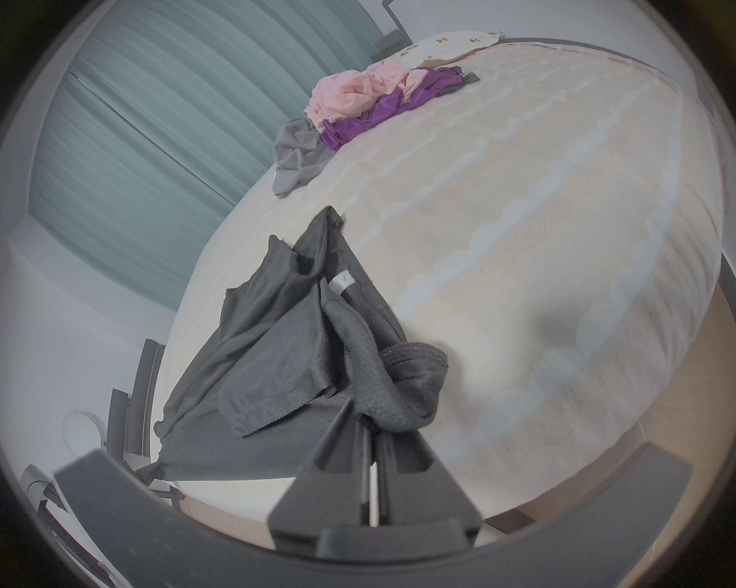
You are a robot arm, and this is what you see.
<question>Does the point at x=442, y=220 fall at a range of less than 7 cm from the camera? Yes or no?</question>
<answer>no</answer>
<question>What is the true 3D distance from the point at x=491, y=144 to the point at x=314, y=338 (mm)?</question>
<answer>around 222 mm</answer>
